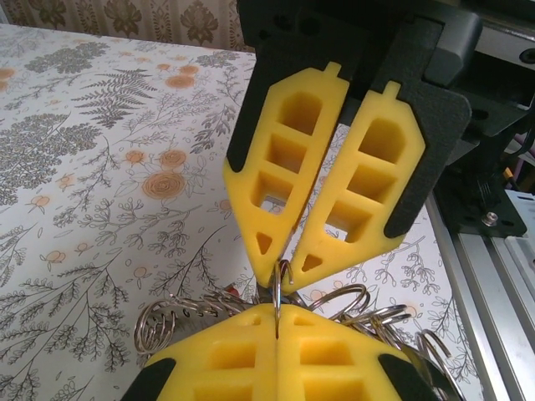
Figure out the distance from the fingertips to the aluminium rail located at (493, 276). Give it in inches. Leave out the unit.
Answer: 9.9
